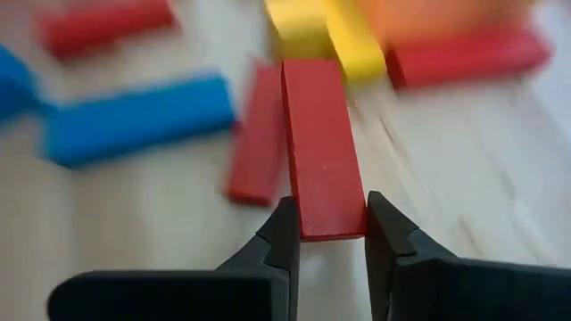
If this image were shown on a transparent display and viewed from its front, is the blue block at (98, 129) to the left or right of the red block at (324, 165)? left
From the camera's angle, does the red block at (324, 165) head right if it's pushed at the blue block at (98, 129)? no
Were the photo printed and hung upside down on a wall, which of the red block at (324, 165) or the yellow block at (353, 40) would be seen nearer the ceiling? the red block
